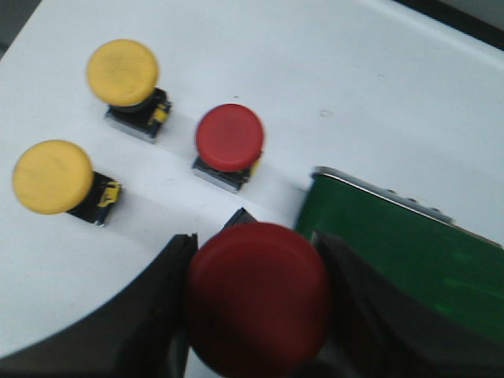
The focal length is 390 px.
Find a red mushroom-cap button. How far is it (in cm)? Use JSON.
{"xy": [257, 295], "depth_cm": 9.5}
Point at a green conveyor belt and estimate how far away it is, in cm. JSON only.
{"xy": [409, 252], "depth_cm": 21.0}
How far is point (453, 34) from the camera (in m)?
0.328
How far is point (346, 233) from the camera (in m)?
0.208
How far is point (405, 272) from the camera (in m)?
0.207
